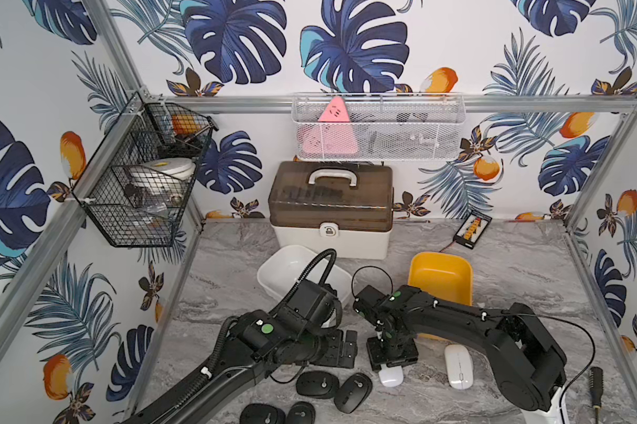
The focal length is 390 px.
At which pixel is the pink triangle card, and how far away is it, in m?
(332, 135), 0.885 m
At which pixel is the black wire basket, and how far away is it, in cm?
(136, 193), 95.7 cm
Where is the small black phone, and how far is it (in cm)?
(473, 228), 119.9 cm
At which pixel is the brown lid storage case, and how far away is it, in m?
(332, 208), 0.984 m
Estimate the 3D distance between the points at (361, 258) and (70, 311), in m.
0.679
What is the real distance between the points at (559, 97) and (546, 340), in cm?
67.8
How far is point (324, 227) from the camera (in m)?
1.012
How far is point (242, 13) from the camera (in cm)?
80.8
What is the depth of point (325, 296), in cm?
60.3
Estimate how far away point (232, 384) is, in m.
0.484
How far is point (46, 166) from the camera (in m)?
0.657
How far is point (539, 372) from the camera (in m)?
0.546
